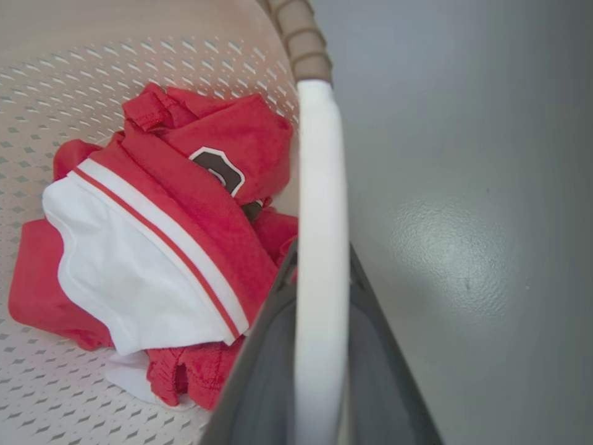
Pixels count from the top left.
measured distance the point at <399, 28> to the point at <437, 322> (meters) = 0.205
the point at <149, 282> camera distance (meters) = 0.167
the point at <473, 408> distance to camera (meters) = 0.183
the point at <473, 423> depth (from camera) (meters) = 0.182
Euclidean distance the point at <430, 111> to the point at <473, 408> (meters) = 0.195
range the point at <391, 86> to the point at <473, 423> (meters) = 0.228
the point at <437, 322> range from camera (meters) = 0.193
the point at <399, 28> observed depth (meters) = 0.207
